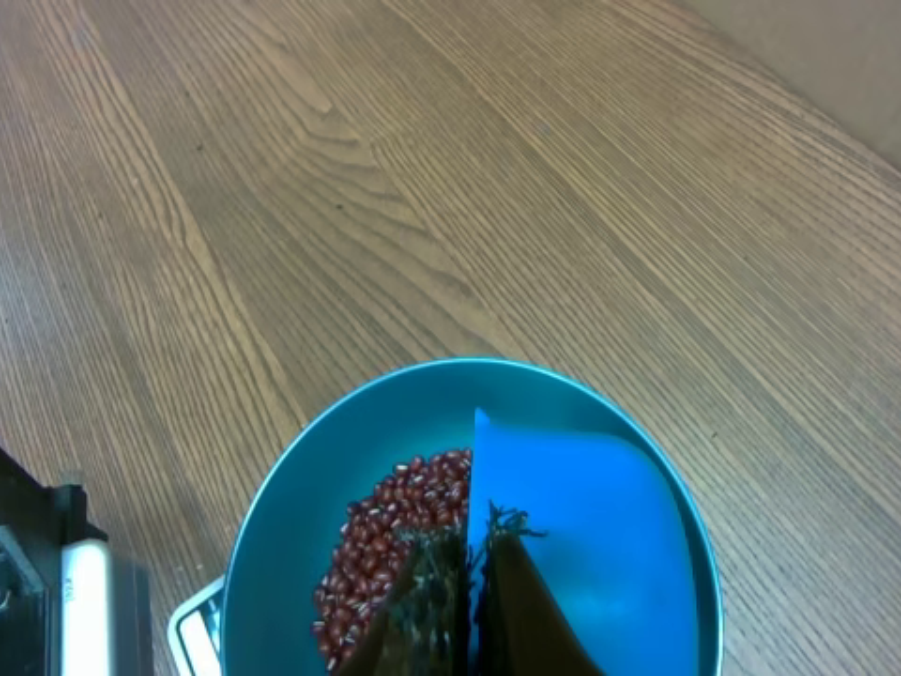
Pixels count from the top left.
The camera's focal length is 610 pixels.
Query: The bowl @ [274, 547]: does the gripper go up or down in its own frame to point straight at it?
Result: Down
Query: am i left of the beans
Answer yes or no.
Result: No
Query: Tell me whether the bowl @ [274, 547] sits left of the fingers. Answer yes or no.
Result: Yes
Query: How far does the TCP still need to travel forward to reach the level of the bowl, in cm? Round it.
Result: 10 cm
